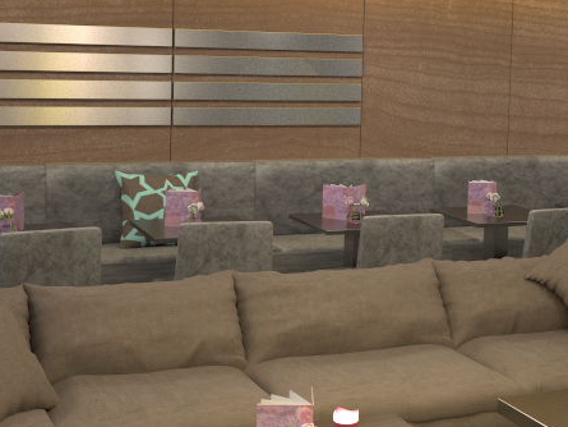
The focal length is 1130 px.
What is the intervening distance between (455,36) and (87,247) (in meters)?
2.89

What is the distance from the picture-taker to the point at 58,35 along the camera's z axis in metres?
5.68

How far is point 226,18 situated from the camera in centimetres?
597

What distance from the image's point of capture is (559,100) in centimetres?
674

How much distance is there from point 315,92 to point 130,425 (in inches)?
124

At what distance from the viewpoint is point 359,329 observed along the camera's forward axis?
4041 mm

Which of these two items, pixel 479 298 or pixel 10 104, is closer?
pixel 479 298

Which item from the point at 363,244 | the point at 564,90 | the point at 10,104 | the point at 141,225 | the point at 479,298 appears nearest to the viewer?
the point at 479,298

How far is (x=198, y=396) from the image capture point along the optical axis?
3.57 meters

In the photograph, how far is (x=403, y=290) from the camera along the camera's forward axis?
4155 mm

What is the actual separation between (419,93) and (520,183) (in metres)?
0.80

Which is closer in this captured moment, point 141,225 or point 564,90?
point 141,225

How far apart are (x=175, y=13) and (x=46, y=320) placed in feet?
8.30

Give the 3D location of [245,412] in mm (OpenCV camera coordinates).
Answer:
(-108, 588, 3474)

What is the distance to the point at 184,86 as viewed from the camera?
593 cm

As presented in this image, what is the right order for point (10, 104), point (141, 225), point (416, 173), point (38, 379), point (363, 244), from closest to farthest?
point (38, 379) → point (363, 244) → point (141, 225) → point (10, 104) → point (416, 173)

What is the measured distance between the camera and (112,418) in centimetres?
340

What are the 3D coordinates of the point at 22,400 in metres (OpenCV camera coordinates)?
(-0.74, 0.53, 3.41)

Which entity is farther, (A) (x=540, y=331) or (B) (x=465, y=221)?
(B) (x=465, y=221)

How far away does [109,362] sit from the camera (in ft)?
12.3

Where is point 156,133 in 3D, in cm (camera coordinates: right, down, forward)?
(-66, -42, 594)

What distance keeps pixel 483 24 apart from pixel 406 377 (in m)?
3.27

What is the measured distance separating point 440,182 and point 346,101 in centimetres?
70
